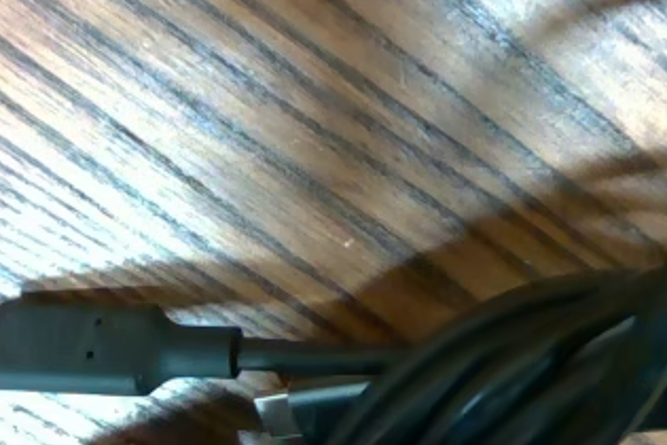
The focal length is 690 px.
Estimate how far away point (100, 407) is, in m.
0.105
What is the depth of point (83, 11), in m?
0.085
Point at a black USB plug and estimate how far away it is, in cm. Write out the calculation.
Position in the image: (41, 348)
Endpoints: (90, 392), (95, 305)
Size in the image = √((95 - 90)² + (392 - 305)²) = 87 px
Real size ≈ 1.2 cm
Distance from the camera = focal length × real size / size in the image = 690 × 1.2 / 87 = 9.5 cm
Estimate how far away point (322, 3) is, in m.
0.086
